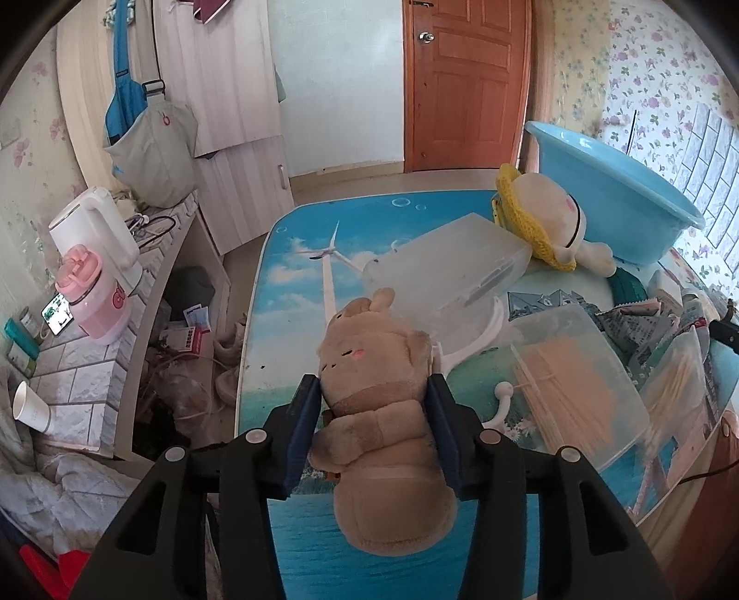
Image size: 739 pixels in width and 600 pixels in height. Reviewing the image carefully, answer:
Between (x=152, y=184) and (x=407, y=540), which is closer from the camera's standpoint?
(x=407, y=540)

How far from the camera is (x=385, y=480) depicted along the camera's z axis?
8.0 centimetres

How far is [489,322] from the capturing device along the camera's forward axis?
0.536 ft

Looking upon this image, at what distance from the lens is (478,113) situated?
4.518 feet

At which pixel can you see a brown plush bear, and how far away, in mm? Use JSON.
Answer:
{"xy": [379, 416], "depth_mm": 92}

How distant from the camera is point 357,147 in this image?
56.32 inches

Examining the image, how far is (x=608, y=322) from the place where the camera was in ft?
0.50

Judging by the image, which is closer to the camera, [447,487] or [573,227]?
[447,487]

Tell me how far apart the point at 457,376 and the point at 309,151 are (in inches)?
61.76

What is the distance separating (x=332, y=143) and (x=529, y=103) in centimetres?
135.5

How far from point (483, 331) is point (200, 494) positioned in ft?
0.53

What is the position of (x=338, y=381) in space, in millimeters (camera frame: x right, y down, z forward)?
(-12, 27, 104)

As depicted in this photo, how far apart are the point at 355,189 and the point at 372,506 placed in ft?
5.19

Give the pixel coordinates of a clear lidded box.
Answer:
[453,268]

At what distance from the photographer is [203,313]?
791 millimetres

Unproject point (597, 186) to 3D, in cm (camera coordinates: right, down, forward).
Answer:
(20.2, -10.9, 17.4)

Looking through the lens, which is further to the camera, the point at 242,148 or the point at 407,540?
the point at 242,148

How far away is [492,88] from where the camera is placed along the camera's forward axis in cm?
124.5

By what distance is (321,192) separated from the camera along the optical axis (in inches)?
58.17
